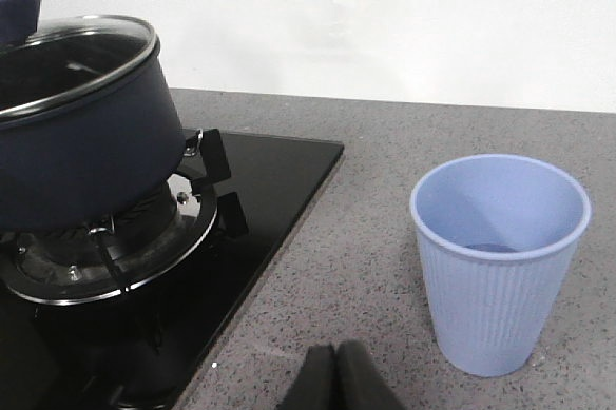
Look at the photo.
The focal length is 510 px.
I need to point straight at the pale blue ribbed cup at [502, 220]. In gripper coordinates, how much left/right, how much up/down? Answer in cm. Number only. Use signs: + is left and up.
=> (-9.4, -2.1)
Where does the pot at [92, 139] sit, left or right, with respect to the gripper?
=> left
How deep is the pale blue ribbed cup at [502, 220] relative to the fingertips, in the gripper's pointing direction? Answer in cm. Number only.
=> 18.0
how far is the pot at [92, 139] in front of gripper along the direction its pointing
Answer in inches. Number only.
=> 8.7
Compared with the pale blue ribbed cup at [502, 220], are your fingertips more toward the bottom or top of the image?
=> bottom
